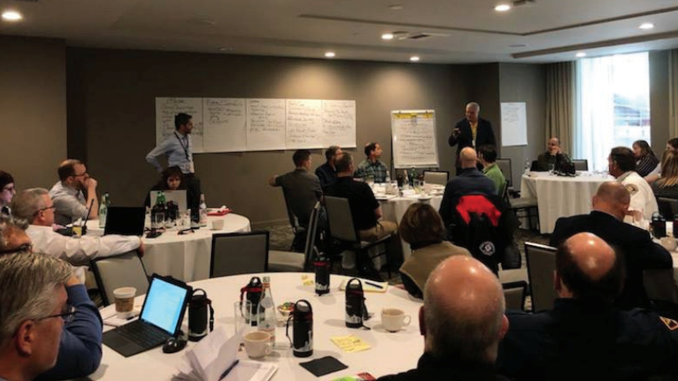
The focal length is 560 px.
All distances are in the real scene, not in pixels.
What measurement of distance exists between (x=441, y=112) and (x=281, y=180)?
16.4 feet

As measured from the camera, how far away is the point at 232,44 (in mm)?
7207

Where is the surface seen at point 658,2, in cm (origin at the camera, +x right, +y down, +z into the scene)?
(322, -190, 563)

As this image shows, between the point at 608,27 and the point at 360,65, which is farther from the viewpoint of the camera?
the point at 360,65

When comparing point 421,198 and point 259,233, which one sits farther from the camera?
point 421,198

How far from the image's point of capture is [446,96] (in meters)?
10.3

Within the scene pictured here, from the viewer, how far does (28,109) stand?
19.9 ft

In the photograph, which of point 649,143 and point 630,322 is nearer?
point 630,322

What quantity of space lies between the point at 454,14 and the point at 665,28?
335cm

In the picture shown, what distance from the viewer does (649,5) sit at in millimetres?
5789

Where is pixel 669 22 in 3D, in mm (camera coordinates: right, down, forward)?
(3997, -2034, 6750)

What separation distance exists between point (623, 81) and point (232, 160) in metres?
6.86

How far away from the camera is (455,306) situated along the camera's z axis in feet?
4.32

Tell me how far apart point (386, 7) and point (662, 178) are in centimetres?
320

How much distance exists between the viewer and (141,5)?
509 cm

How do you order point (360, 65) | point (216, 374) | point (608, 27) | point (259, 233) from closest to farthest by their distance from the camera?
1. point (216, 374)
2. point (259, 233)
3. point (608, 27)
4. point (360, 65)

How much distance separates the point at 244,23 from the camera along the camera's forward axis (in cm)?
605

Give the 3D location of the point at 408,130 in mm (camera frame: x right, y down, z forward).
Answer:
(1198, -1032, 9602)

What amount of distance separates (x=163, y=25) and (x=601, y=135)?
7.81 meters

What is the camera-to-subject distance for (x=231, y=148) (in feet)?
26.7

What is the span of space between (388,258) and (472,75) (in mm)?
5932

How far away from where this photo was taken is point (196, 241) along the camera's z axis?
4.09 metres

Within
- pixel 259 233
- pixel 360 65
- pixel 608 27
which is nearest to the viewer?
pixel 259 233
